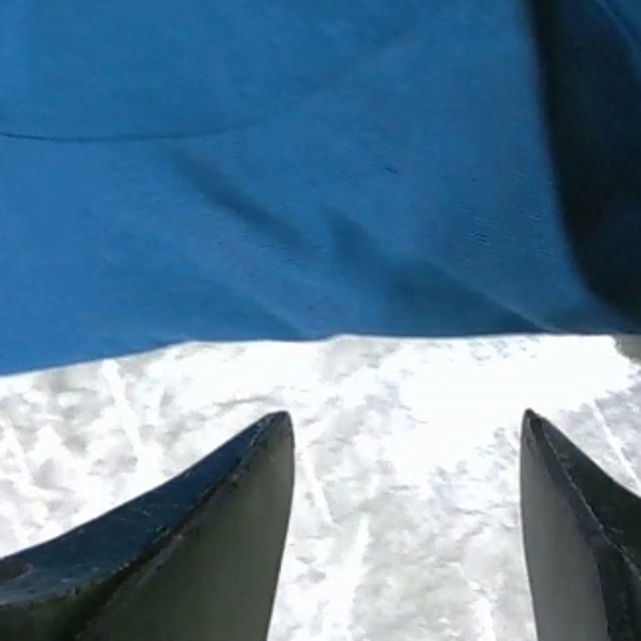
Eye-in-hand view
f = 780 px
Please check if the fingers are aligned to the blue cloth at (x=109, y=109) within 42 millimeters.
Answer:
no
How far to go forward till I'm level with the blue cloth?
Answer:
95 millimeters
